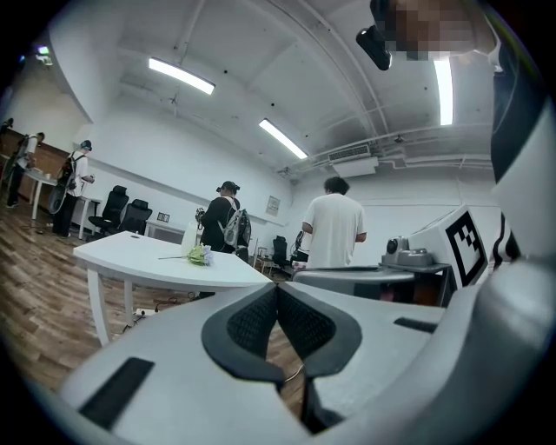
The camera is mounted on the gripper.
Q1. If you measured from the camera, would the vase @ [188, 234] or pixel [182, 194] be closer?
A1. the vase @ [188, 234]

